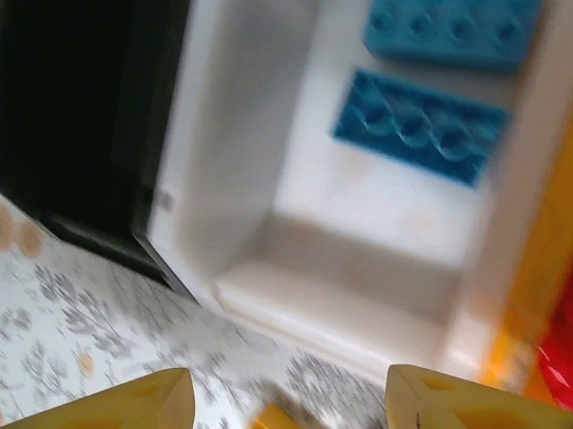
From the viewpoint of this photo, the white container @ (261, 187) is 0.203 meters away.
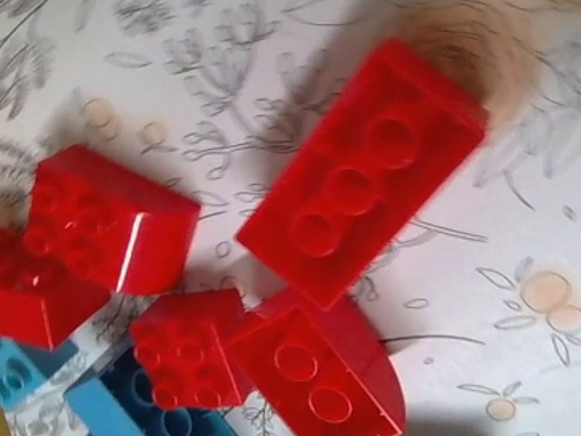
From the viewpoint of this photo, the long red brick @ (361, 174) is 0.150 meters away.
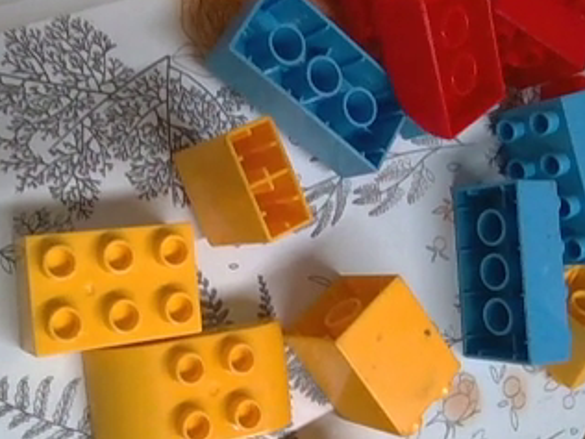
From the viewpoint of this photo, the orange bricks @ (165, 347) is 0.200 meters away.
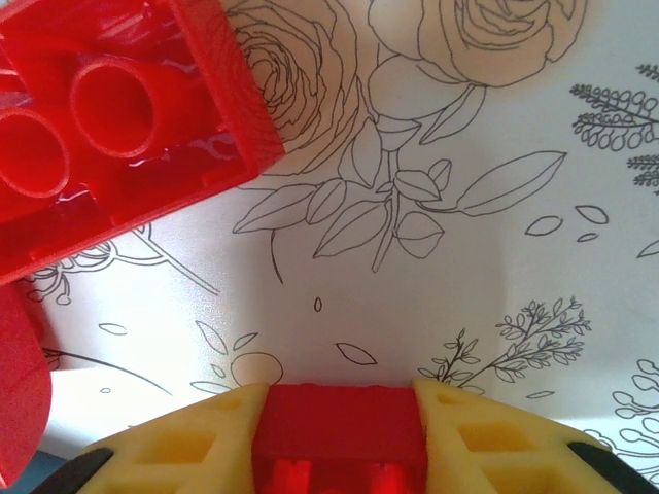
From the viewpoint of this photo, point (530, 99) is 0.069 meters away.
